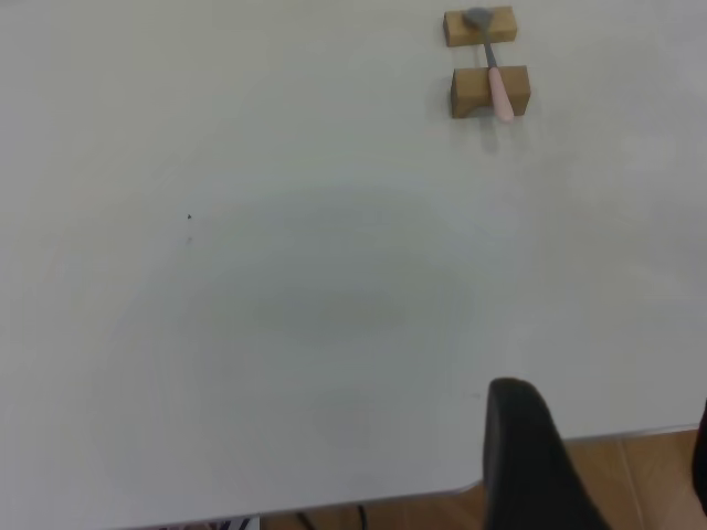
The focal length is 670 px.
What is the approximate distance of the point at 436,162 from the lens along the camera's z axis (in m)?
0.58

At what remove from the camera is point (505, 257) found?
1.754ft

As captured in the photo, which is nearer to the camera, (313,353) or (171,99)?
(313,353)

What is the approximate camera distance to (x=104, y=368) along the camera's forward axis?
50.3cm

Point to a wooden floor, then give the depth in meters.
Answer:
[618, 476], 1.417 meters

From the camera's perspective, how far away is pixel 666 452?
4.707 feet

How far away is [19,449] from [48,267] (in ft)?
0.47

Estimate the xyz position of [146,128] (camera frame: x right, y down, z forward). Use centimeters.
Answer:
(-18.9, -12.7, 59.9)

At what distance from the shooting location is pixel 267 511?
456 mm

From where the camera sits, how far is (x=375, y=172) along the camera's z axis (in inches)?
22.57

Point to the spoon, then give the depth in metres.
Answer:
[497,83], 0.563 metres

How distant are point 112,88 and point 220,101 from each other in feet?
0.33

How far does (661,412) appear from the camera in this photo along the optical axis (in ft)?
1.57

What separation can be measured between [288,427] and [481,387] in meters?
0.14

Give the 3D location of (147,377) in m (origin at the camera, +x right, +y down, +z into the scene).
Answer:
(-0.157, 0.076, 0.499)

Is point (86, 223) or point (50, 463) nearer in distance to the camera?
point (50, 463)

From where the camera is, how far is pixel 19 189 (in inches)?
22.60

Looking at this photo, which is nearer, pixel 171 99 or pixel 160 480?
pixel 160 480

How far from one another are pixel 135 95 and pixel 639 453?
1.26 m
